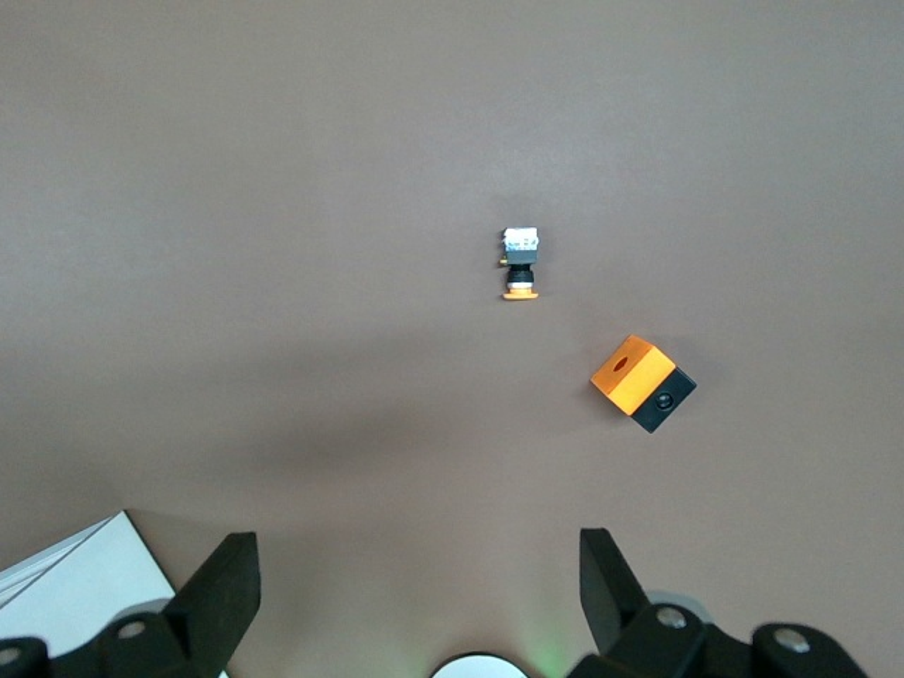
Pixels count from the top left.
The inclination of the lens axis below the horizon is 80 deg.
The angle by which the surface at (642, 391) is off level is 1 deg.
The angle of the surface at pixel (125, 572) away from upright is 2 deg.
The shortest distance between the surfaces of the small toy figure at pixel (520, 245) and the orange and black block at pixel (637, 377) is 11 cm.
